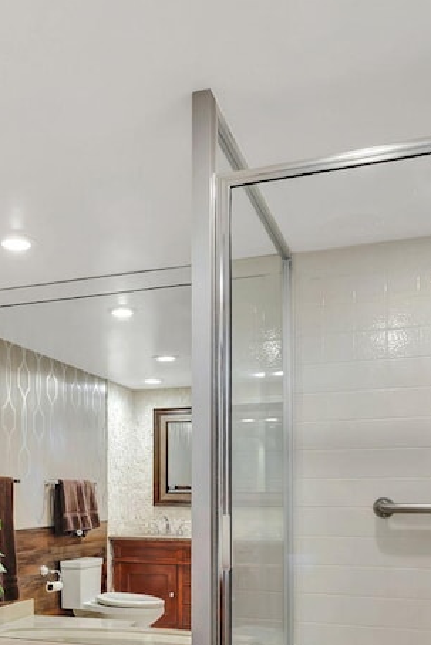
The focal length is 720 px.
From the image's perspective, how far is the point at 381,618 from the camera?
6.83 ft

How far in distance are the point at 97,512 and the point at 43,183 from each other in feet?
4.84

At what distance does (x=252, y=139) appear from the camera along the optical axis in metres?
2.23

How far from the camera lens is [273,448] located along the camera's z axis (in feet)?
7.23

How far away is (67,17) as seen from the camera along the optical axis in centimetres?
164

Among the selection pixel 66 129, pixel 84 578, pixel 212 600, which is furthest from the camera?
pixel 84 578

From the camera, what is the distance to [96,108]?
78.2 inches

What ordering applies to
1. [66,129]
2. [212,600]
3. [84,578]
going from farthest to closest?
[84,578], [66,129], [212,600]

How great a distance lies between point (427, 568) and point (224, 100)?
136 cm

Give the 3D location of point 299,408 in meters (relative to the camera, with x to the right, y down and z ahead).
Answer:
(0.26, 0.27, 2.27)

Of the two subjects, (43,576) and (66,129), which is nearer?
(66,129)

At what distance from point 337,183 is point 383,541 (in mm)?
1031

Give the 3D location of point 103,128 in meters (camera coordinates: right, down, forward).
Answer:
(-0.31, -0.52, 2.08)

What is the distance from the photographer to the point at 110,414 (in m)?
3.19

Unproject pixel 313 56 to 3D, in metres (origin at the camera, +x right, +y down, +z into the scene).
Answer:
(0.22, -0.60, 1.82)

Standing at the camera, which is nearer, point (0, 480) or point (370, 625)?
point (370, 625)

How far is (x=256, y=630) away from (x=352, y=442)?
633 millimetres

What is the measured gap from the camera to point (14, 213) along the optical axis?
8.67 ft

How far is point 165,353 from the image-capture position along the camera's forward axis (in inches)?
123

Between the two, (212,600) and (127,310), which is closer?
(212,600)

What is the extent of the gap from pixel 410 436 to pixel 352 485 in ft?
0.92

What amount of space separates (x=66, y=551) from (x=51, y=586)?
7.4 inches

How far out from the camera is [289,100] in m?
2.02
